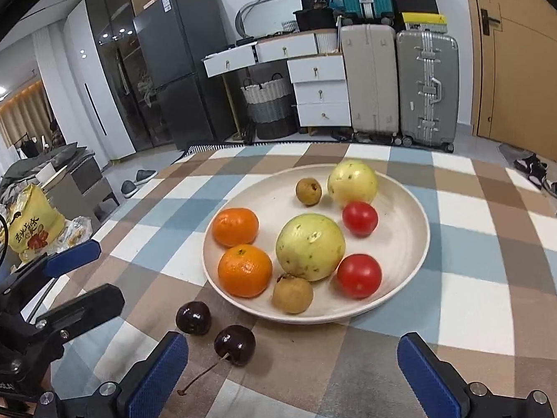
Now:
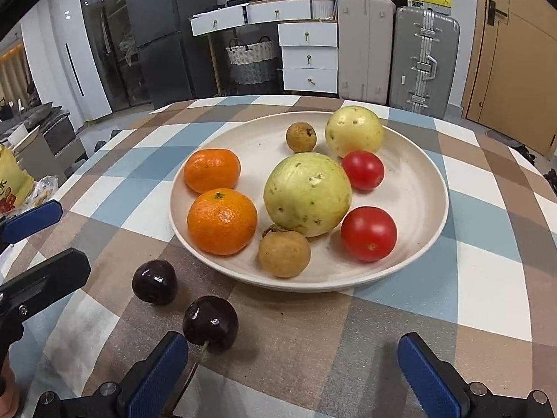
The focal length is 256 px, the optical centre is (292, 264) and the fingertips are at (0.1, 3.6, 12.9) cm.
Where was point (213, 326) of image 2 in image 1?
[235, 346]
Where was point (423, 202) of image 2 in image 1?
[411, 241]
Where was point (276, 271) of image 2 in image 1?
[286, 309]
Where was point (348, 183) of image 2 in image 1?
[344, 234]
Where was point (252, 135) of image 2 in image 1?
[267, 190]
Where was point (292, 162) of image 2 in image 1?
[294, 225]
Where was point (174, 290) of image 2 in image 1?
[209, 324]
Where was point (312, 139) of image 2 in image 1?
[317, 192]
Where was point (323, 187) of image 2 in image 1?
[318, 243]
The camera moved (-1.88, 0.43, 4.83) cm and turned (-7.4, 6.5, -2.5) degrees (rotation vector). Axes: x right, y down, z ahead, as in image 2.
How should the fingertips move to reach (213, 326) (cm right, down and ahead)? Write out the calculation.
Match in image 1: (235, 346)
Lens distortion: too large to triangulate
Depth: about 12.4 cm
Right of the camera: about -4.0 cm
Down from the camera: about 3.2 cm
From the fingertips = (right, down, depth) - fingertips = (-4.0, 3.2, 12.4) - (0.1, 3.6, 12.9) = (-4.1, -0.4, -0.5) cm
Between the fingers? maybe
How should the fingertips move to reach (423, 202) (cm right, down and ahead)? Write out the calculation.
Match in image 1: (411, 241)
Lens distortion: too large to triangulate
Depth: about 19.4 cm
Right of the camera: about 11.2 cm
Down from the camera: about -5.3 cm
From the fingertips = (right, down, depth) - fingertips = (11.2, -5.3, 19.4) - (0.1, 3.6, 12.9) = (11.1, -8.9, 6.5) cm
Between the fingers? no
